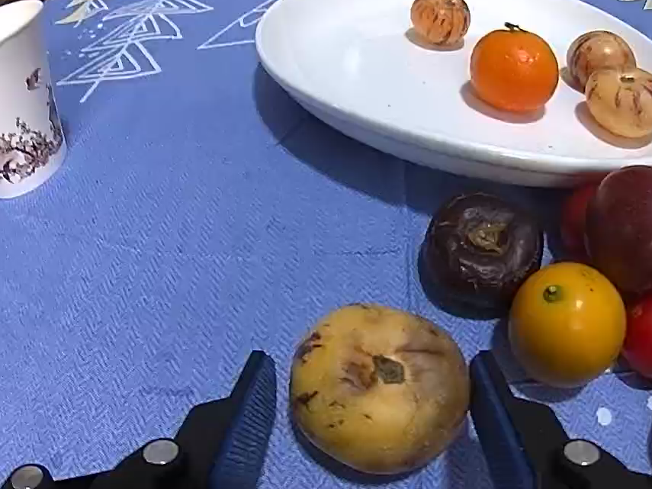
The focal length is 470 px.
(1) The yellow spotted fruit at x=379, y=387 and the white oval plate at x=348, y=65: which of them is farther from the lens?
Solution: The white oval plate.
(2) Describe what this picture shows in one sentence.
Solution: A gripper has its two fingers around a yellowish, brown-marked fruit on a blue patterned tablecloth, with more fruit, a white plate and a cup nearby.
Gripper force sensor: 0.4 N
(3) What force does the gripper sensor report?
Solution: 0.4 N
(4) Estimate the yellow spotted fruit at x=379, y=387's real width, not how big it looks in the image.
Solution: 0.044 metres.
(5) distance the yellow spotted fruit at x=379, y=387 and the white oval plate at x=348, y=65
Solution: 0.201 metres.
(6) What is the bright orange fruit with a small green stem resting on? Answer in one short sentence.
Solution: It is resting on the white plate.
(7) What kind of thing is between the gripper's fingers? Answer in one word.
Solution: Fruit
